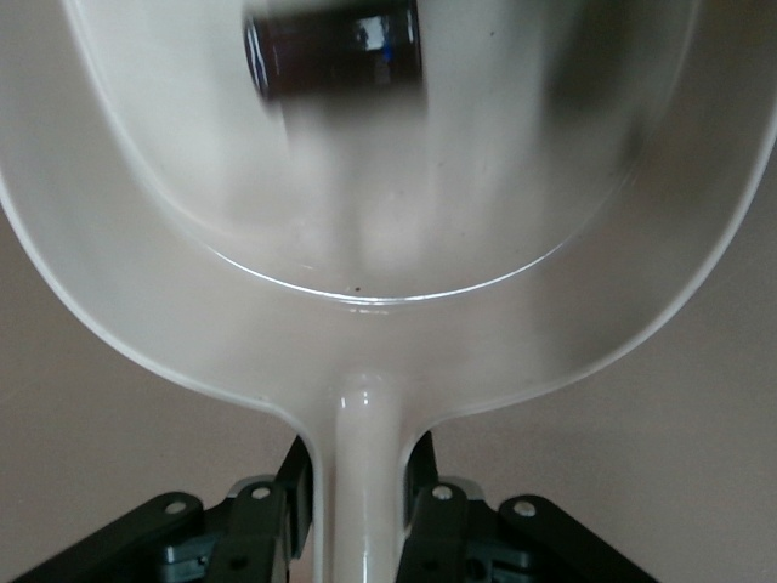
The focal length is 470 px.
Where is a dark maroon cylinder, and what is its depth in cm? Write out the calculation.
Location: (335, 47)
Endpoints: (246, 59), (420, 41)
Span in pixels = √((420 − 246)² + (59 − 41)²) = 175 px
Physical span ≈ 5.9 cm
Distance from the camera = focal length × physical span ÷ span in pixels = 470 × 5.9 ÷ 175 = 15.8 cm
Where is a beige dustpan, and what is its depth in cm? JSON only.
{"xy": [364, 242], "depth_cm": 17.6}
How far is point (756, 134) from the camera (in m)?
0.122
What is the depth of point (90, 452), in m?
0.221
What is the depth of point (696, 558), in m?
0.234
